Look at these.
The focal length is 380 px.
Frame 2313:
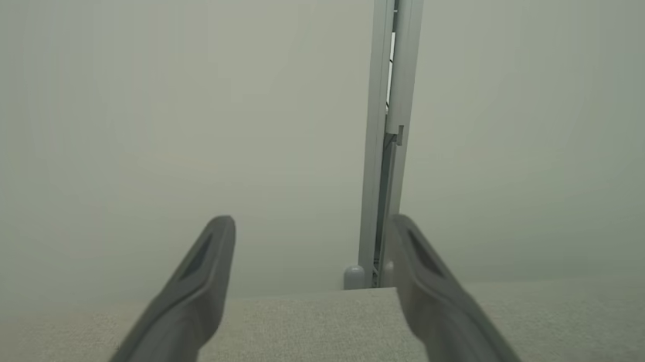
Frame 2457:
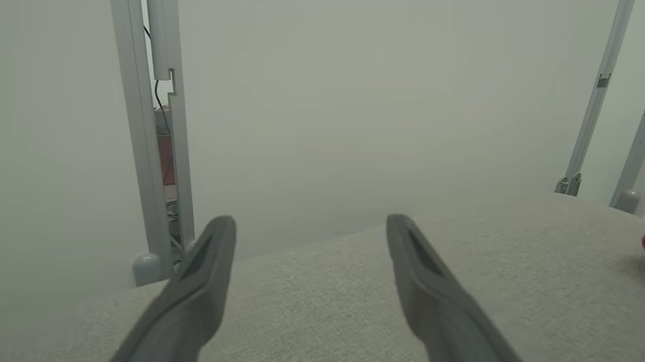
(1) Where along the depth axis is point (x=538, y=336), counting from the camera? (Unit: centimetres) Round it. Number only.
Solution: 24
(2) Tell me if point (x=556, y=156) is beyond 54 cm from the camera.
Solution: yep
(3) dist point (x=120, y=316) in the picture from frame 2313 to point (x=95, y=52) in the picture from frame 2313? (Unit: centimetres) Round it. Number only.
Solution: 40
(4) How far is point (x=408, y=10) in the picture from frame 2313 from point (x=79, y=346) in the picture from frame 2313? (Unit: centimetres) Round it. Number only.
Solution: 60
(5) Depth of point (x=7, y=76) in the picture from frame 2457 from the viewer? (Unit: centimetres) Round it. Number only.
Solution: 41
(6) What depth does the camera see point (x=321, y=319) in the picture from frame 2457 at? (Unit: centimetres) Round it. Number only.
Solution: 26
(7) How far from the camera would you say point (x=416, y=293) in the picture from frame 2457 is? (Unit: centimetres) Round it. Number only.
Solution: 8
